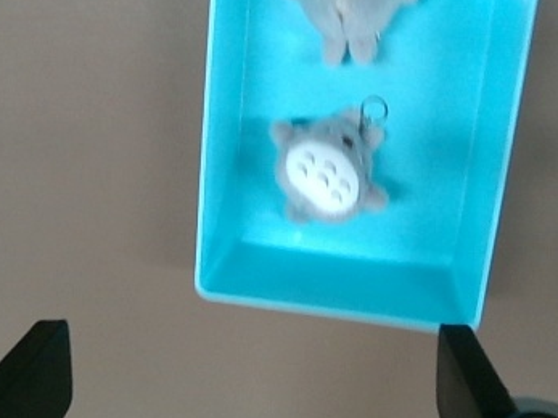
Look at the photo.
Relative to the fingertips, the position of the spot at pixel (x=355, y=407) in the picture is lower.
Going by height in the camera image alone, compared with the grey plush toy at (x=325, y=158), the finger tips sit lower.
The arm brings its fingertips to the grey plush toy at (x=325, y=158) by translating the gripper 0.037 m right, 0.001 m up and 0.368 m forward.
